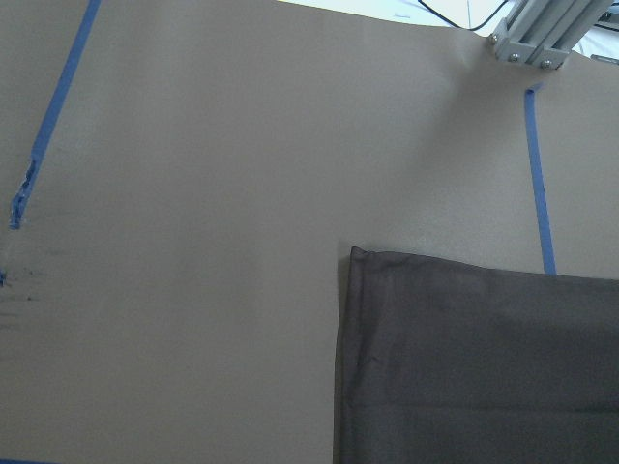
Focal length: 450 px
- the surface at (x=388, y=67) → the surface at (x=606, y=432) length: 339 millimeters
- the surface at (x=533, y=41) → the surface at (x=94, y=121) length: 386 millimeters
- the surface at (x=391, y=95) → the surface at (x=604, y=112) length: 213 millimeters
- closest to lens, the surface at (x=388, y=67) or the surface at (x=4, y=128): The surface at (x=4, y=128)
- camera depth of the surface at (x=533, y=41): 409 millimeters
